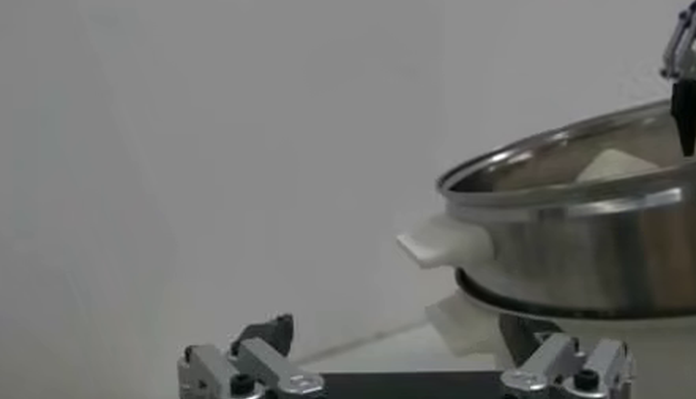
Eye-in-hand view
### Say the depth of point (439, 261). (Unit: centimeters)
~31.3 cm

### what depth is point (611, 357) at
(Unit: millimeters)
~167 mm

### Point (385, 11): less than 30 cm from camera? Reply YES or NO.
NO

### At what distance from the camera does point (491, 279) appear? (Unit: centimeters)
~32.2 cm

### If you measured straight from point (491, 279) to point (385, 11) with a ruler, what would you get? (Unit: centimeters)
~43.2 cm

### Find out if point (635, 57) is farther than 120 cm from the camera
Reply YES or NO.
NO

